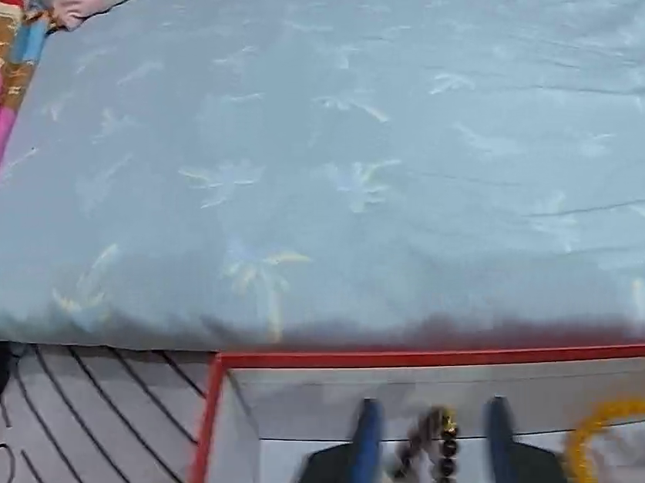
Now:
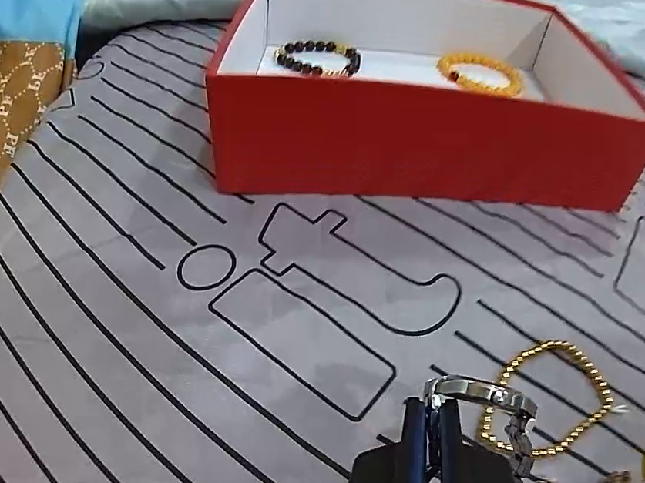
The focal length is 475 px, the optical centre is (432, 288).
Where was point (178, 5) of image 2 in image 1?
[91, 333]
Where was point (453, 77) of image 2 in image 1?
out of view
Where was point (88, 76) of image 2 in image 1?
out of view
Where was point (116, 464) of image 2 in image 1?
out of view
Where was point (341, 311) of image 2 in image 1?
out of view
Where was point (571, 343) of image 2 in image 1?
out of view
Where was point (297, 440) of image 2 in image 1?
out of view
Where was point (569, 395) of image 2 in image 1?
out of view
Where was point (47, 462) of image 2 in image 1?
out of view
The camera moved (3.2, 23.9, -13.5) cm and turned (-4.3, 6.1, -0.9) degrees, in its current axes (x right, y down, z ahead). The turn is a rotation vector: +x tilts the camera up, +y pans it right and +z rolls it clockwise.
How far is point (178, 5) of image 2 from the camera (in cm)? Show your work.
Same point in image 1: (91, 333)
Lens distortion: too large to triangulate
Depth by eye ≈ 29.7 cm
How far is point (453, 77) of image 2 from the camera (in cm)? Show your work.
Same point in image 1: out of view, so can't triangulate
Depth by eye ≈ 32.6 cm
